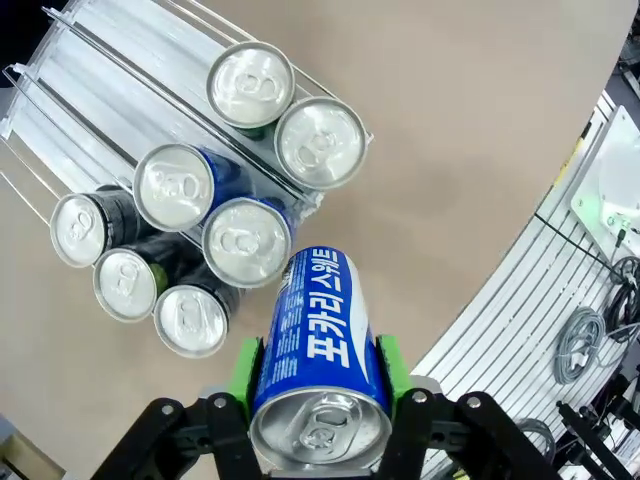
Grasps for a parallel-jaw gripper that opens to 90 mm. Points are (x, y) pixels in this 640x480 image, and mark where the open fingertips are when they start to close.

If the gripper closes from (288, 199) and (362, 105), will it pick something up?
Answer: Yes

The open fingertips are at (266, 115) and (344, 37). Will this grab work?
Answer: No

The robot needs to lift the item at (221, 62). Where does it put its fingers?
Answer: [[254, 156], [318, 82]]

